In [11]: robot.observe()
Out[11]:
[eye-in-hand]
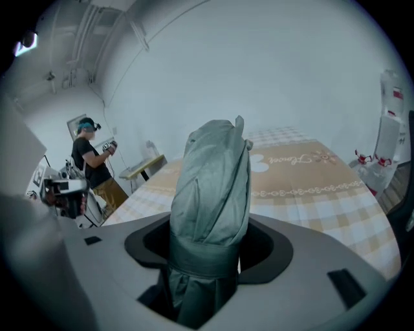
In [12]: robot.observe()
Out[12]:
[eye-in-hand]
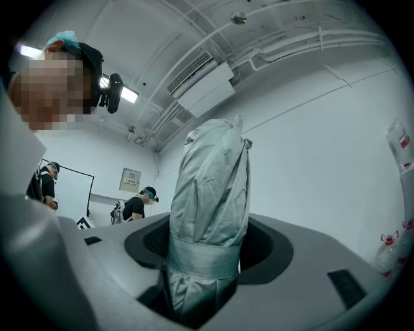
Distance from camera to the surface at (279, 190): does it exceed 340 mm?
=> Yes
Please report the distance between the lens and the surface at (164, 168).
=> 2560 mm
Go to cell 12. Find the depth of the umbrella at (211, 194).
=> 76 mm
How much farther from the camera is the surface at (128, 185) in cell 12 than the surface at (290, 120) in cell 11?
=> 1453 mm
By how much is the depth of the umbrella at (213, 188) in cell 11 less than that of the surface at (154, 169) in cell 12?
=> 2719 mm
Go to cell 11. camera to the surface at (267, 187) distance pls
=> 250 mm
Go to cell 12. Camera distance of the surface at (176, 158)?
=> 2292 mm
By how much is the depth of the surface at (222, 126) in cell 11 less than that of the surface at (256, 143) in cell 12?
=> 1037 mm
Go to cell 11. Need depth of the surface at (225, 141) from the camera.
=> 94 mm
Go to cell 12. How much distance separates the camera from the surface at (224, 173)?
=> 82 mm
